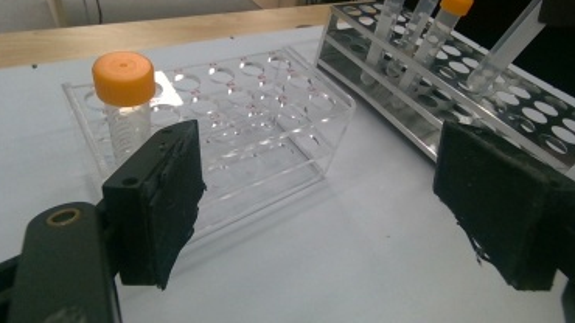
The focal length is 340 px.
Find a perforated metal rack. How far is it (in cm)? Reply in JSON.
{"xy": [536, 120], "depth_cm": 25.1}
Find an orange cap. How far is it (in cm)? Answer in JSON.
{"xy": [123, 70], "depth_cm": 11.9}
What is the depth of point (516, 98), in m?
0.270
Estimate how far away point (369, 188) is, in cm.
26.8
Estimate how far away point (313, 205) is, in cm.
24.5
